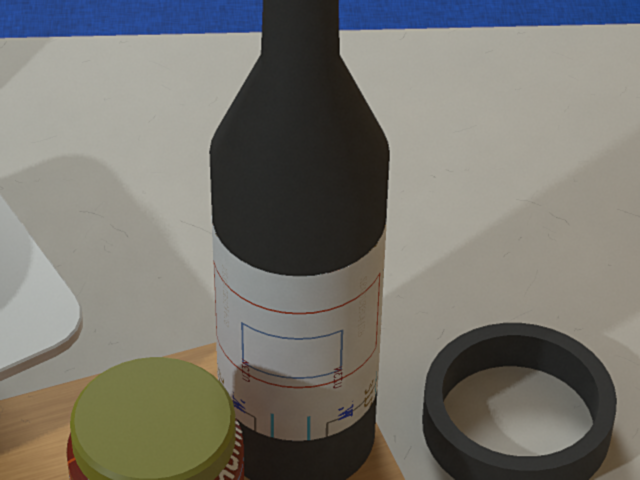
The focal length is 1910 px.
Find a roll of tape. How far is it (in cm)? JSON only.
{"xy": [523, 353], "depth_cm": 96.0}
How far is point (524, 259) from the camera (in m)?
1.021
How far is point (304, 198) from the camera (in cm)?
77.4
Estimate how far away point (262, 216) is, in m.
0.781
